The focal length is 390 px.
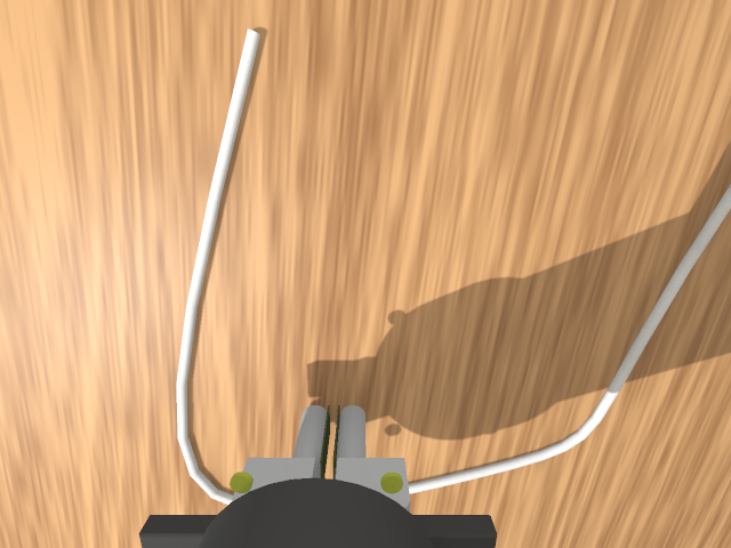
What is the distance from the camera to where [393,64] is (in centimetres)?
11.1

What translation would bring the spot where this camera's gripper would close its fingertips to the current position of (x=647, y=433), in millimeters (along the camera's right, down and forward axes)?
(121, 9, 9)

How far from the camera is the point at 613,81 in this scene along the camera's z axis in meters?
0.11

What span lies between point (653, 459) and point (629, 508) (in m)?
0.03

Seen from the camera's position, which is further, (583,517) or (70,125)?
(583,517)

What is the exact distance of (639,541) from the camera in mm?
168

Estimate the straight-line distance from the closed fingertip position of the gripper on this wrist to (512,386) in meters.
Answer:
0.07

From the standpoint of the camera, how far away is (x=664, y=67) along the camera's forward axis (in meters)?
0.11

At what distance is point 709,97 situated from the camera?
116 millimetres

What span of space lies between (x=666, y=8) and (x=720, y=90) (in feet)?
0.10

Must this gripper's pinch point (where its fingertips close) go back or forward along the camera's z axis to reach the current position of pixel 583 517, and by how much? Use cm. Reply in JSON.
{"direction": "forward", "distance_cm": 2.1}

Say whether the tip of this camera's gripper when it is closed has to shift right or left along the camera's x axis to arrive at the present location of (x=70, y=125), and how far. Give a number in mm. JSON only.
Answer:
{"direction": "left", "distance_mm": 75}

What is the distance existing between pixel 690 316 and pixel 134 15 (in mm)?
200

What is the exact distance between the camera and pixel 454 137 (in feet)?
0.38

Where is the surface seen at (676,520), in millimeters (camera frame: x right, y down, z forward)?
(133, 105, 165)

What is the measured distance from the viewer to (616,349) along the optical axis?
14.0cm

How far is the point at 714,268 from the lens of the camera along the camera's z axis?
0.432ft

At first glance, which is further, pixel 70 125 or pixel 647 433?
pixel 647 433

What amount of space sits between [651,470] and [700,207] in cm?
10.6

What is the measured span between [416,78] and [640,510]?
19.3 cm

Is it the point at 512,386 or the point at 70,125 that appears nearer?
the point at 70,125

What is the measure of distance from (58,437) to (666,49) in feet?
0.79

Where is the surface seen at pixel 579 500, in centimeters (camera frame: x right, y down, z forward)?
(8.9, 9.4, 16.1)

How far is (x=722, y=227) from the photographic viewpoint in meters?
0.13

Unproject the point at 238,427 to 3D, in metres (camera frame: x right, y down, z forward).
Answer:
(-0.048, 0.058, 0.146)
